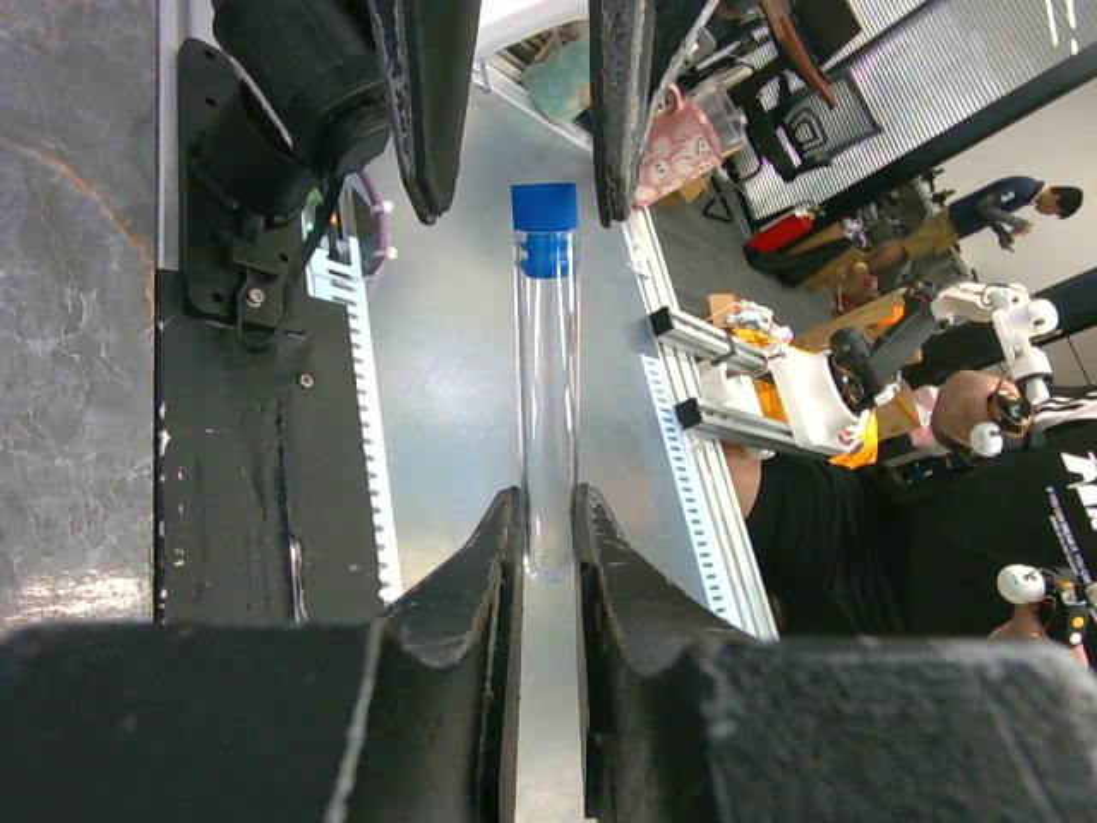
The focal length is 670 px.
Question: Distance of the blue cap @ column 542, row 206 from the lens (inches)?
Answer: ~4.8 inches.

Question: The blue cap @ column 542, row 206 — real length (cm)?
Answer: ~1.2 centimeters.

